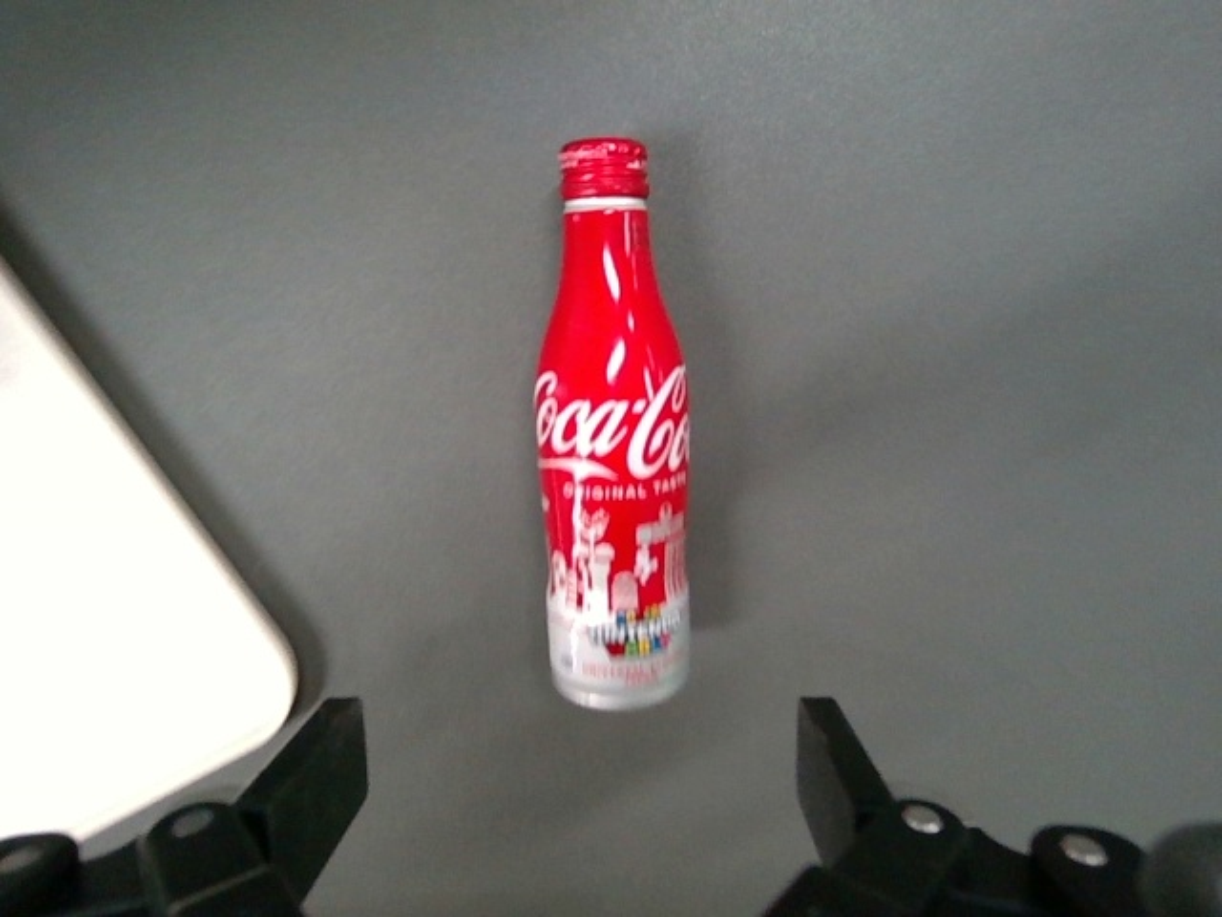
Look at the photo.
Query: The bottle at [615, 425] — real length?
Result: Approx. 18.4cm
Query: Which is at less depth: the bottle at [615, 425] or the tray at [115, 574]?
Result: The bottle
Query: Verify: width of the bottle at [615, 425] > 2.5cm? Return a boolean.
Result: True
